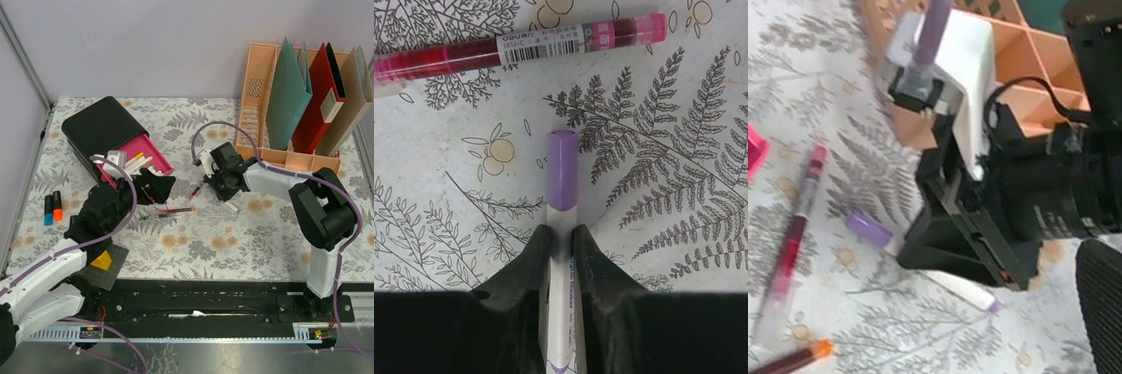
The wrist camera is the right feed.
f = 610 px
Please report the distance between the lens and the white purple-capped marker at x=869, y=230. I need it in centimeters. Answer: 40.6cm.
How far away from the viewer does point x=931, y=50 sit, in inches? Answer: 10.2in.
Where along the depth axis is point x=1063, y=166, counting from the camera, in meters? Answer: 0.295m.
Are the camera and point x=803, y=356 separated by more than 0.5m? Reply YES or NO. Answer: NO.
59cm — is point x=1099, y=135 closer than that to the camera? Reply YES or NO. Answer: YES.
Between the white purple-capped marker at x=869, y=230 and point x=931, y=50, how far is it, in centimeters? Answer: 17.6cm.
